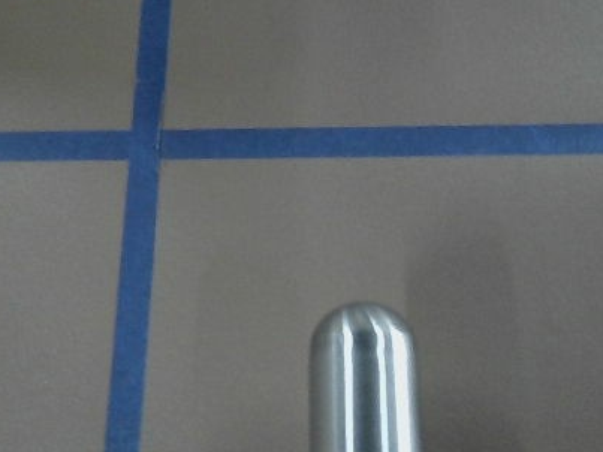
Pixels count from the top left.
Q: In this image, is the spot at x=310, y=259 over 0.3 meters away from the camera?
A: No
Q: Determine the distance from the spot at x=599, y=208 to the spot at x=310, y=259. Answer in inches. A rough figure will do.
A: Straight line: 3 inches.
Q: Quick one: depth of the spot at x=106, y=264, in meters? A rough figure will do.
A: Close to 0.21 meters.
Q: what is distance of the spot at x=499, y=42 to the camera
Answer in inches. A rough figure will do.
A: Depth: 9 inches.
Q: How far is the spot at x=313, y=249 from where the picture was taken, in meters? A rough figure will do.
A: Roughly 0.20 meters from the viewpoint.
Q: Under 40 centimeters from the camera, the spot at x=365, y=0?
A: Yes
